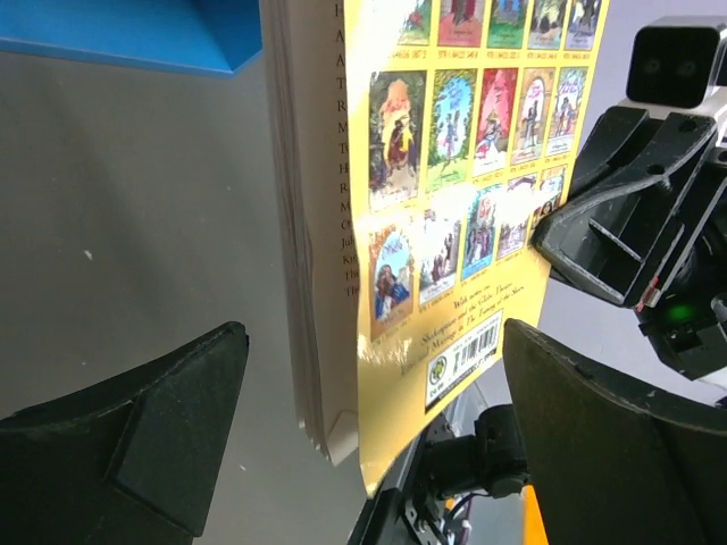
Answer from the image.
Query: how much left or right till im lined up with the yellow book at (468,91)
Options: left by 2.6 centimeters | right by 2.6 centimeters
Result: right by 2.6 centimeters
Query: how far away is the yellow book at (468,91) from the camera in this shot
Options: 20.5 centimeters | 12.2 centimeters
Result: 12.2 centimeters
